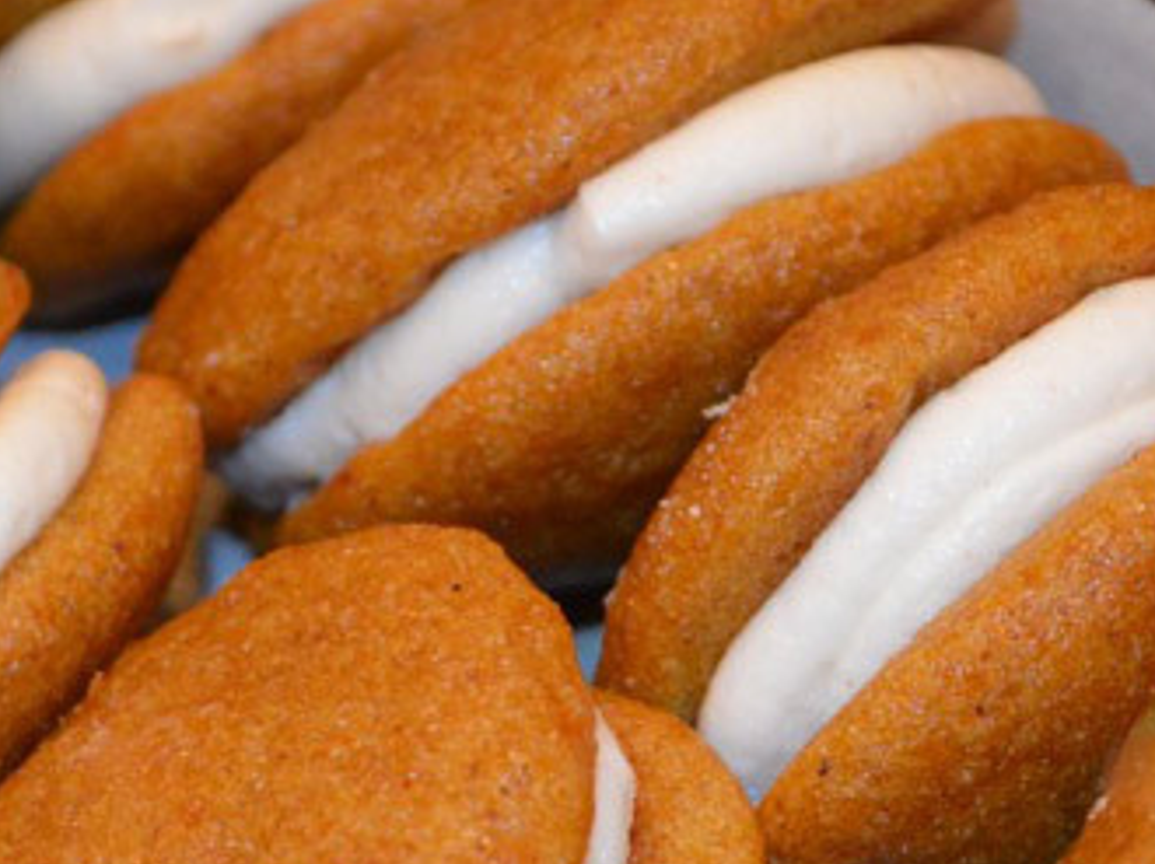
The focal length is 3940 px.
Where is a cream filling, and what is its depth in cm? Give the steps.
Pixel: (628, 236)
Edges: (222, 466), (985, 54)
Apparent size = √((985 − 222)² + (466 − 54)²) = 867 px
Real size ≈ 6.8 cm
Depth = focal length × real size ÷ apparent size = 3940 × 6.8 ÷ 867 = 30.9 cm
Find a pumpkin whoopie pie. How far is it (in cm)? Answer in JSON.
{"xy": [600, 218], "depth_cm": 30.2}
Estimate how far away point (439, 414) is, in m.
0.308
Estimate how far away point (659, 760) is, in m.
0.292
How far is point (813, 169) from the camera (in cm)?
30.5
